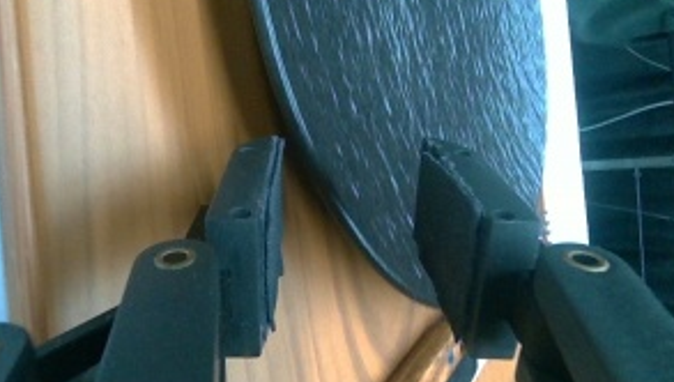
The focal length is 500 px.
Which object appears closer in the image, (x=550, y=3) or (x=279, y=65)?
(x=279, y=65)

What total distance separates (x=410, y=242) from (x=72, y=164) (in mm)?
90

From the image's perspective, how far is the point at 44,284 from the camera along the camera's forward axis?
82 millimetres

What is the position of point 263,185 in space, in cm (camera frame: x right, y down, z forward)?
(-1.2, -0.1, 8.2)

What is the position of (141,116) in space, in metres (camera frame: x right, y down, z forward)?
(-0.039, -0.015, 0.097)

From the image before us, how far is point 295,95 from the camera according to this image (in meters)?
0.12

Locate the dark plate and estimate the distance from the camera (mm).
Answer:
(399, 42), 164 mm

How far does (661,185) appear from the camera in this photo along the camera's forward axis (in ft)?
4.99

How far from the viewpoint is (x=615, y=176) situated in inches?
61.66

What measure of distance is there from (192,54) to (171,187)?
30mm

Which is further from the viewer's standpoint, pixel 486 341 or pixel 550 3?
pixel 550 3

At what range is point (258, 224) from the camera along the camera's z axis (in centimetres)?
7.4

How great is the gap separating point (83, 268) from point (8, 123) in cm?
2.8

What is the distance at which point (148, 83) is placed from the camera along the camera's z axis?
99mm

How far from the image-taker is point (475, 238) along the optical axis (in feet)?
0.26

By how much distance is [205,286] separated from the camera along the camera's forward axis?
64 mm

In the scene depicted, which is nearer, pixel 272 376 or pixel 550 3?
pixel 272 376

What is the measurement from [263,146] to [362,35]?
56 mm
